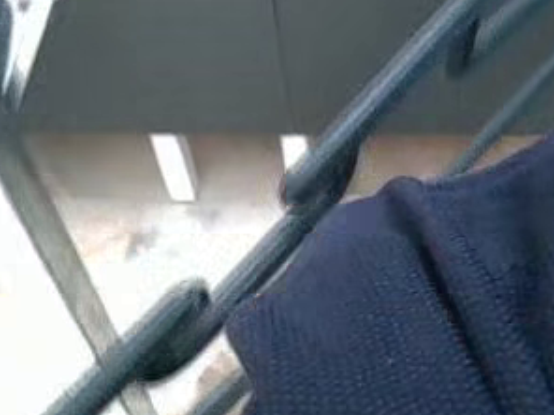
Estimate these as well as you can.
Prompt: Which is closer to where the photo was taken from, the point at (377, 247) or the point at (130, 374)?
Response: The point at (377, 247)

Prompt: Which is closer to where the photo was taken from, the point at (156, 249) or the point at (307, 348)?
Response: The point at (307, 348)

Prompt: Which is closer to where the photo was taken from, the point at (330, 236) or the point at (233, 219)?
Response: The point at (330, 236)

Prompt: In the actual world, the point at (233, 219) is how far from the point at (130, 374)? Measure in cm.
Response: 107.1 centimeters

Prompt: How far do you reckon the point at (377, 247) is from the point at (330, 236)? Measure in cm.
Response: 0.7 centimeters

